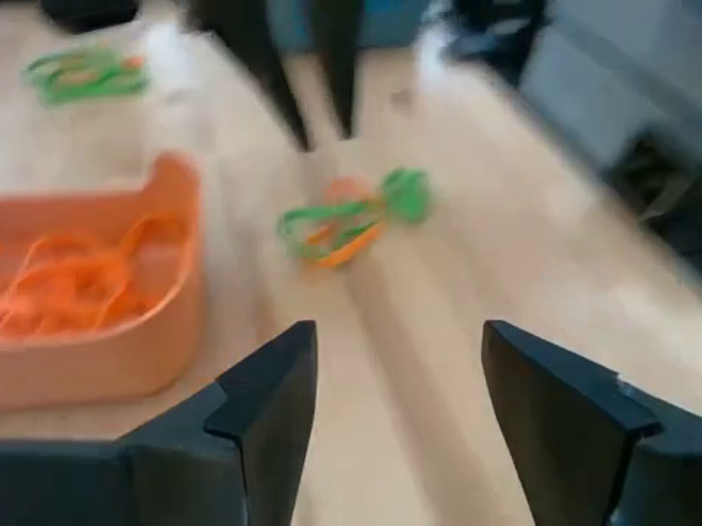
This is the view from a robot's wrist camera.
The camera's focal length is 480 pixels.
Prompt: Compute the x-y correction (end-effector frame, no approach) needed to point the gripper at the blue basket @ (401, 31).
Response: right by 2.7 cm, then up by 11.0 cm

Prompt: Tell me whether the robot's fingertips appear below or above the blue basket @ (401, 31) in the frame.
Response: below

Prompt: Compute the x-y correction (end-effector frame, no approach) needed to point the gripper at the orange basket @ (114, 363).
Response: left by 9.5 cm, then down by 3.2 cm

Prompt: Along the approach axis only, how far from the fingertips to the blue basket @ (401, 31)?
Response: 36.9 cm

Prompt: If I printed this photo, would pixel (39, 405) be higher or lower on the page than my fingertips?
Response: lower

